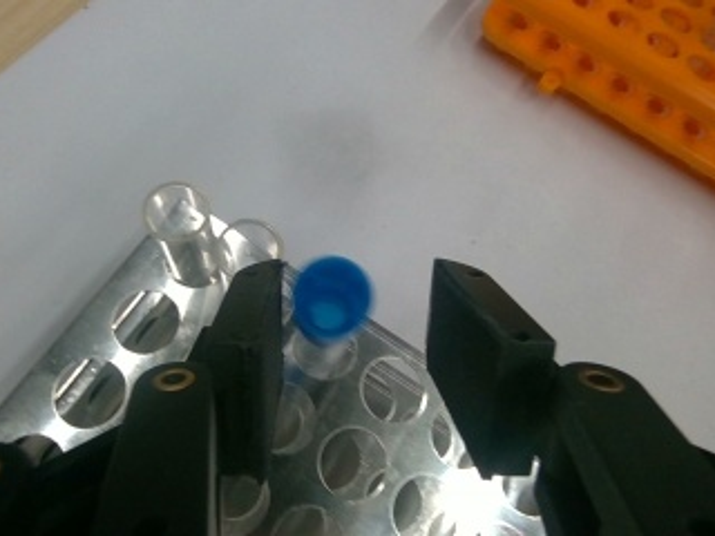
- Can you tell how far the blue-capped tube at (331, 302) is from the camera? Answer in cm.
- 9.7 centimetres
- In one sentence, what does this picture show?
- Two black gripper fingers reach over a shiny metal rack holding clear tubes and a blue-topped tube, with an orange perforated object in the corner of a white surface.
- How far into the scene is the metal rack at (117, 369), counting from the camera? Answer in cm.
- 12.7 centimetres
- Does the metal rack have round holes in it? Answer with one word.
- Yes
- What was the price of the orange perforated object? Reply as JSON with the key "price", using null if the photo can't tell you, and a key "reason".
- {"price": null, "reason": "The photo doesn't show what the object cost."}
